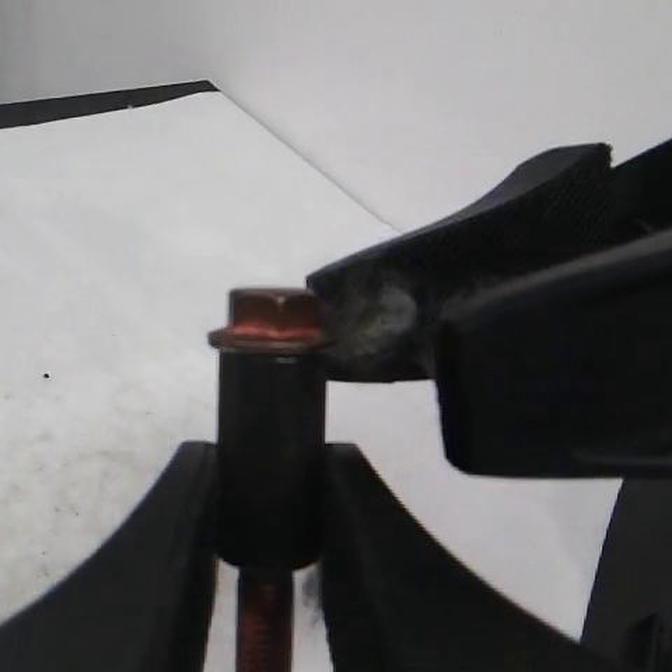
**How much is the distance from the copper-coloured hex-headed bolt @ (272,319) to the black cylindrical sleeve @ (270,422), in inches?**
0.6 inches

**depth of the dark strip
Measure in inches.**
23.9 inches

**Before I pick it up, is the copper-coloured hex-headed bolt wider than 1.1 inches? Return a boolean.**
false

